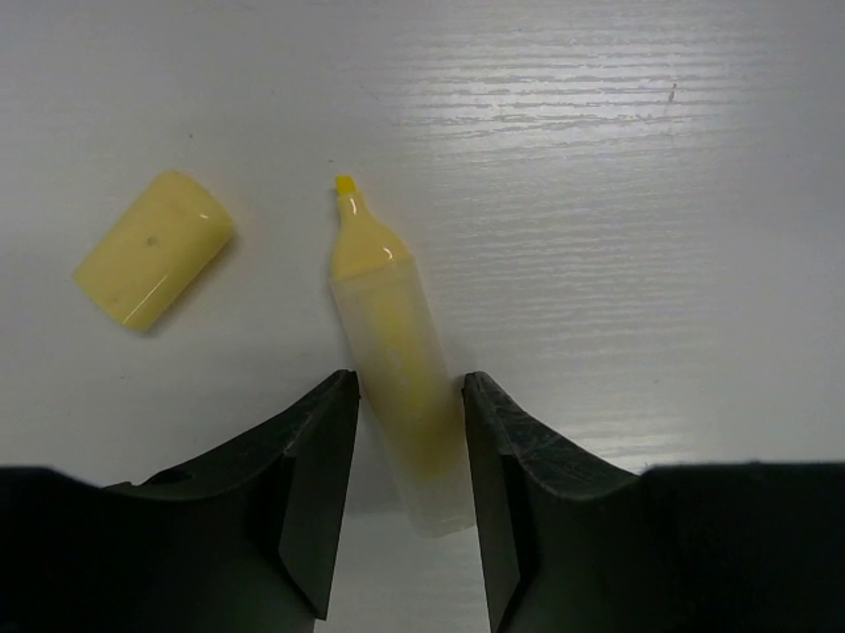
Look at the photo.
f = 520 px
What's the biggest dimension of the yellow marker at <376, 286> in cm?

10.8

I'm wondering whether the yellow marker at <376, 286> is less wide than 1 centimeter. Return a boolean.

False

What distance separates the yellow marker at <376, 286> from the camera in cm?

14.0

